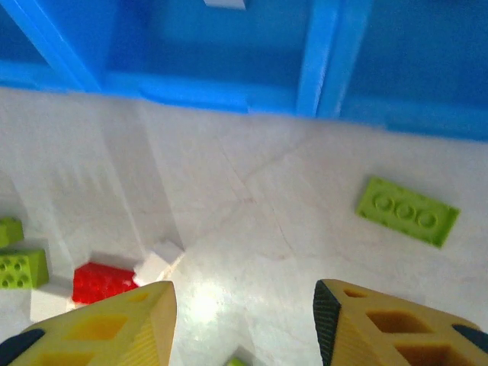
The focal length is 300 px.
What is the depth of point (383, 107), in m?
0.170
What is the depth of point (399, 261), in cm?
23.1
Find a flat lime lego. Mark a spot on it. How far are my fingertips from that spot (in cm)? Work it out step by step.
Where the fingertips would meet: pixel (245, 296), depth ≈ 9.3 cm
Flat lime lego: pixel (406, 211), depth ≈ 21.8 cm
Ahead = object depth − fingertip depth = 21.8 − 9.3 = 12.5 cm
Right of the fingertips ≈ 12.1 cm
Down from the fingertips ≈ -1.5 cm
Straight-line distance = √(ahead² + right² + down²) = √(12.5² + 12.1² + (-1.5)²) = 17.5 cm
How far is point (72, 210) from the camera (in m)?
0.278
